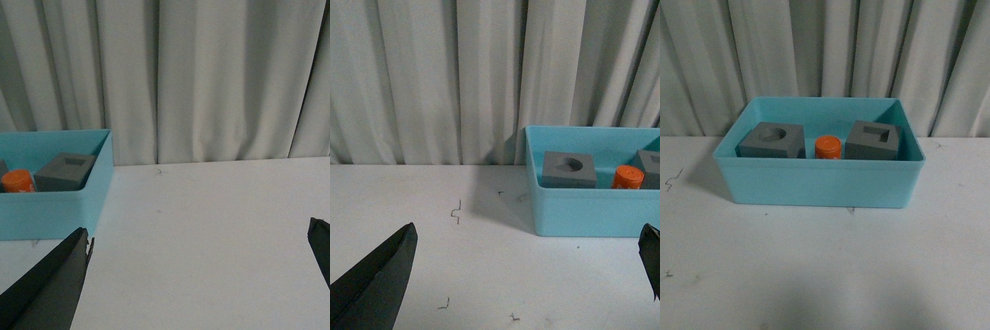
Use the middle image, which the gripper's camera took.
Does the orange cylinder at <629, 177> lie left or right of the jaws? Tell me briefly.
My answer: right.

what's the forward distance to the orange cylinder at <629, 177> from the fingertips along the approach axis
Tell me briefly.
Around 11.9 inches to go.

